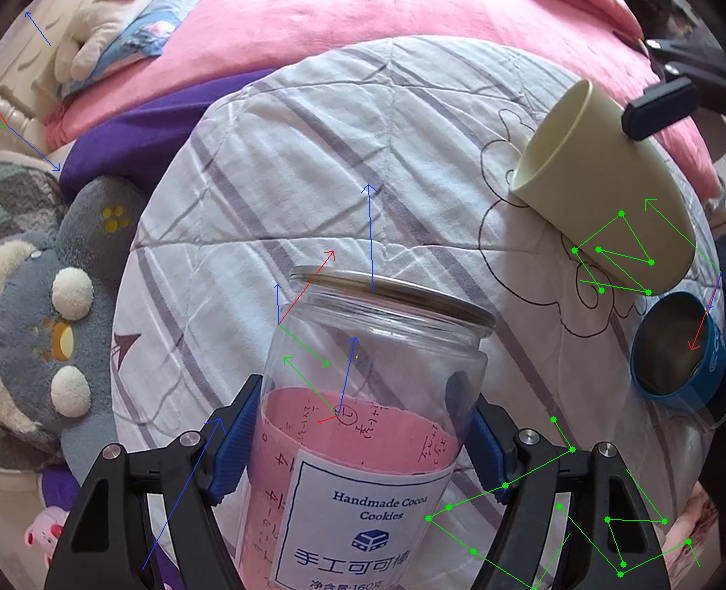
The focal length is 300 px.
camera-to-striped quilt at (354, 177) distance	14.0 cm
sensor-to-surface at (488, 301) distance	13.0 cm
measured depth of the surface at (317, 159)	14.1 cm
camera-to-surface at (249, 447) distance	7.9 cm
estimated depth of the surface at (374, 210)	13.7 cm
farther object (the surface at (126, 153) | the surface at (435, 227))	The surface at (126, 153)
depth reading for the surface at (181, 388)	12.5 cm
